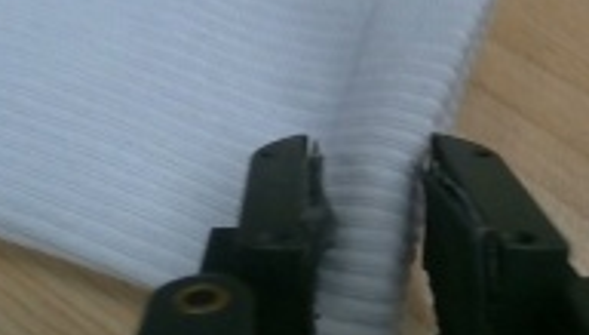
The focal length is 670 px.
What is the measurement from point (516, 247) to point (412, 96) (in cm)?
4.4

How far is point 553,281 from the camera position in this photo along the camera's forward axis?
0.07 metres

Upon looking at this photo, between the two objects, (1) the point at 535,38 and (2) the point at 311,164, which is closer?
(2) the point at 311,164

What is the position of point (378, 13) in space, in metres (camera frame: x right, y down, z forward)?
(0.016, -0.029, 0.126)

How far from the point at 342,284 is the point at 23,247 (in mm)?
63

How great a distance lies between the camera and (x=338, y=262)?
0.10 metres

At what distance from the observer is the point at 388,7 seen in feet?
0.41

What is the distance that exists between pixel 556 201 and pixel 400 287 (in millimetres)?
50

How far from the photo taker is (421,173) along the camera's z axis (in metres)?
0.10

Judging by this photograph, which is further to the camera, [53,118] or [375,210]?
[53,118]

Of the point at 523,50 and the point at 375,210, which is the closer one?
the point at 375,210

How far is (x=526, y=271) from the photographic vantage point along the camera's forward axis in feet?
0.24

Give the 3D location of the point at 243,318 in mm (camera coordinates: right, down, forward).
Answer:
(-5, 15, 68)

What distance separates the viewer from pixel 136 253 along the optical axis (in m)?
0.11

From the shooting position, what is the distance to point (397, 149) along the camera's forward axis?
105 mm

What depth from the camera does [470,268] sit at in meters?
0.08

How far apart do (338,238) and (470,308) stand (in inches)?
1.11

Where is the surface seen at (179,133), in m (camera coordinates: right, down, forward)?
(-0.020, -0.006, 0.120)

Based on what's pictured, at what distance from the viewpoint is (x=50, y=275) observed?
0.418ft

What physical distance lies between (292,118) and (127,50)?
0.04 metres

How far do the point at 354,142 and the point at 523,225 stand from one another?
3.9 cm
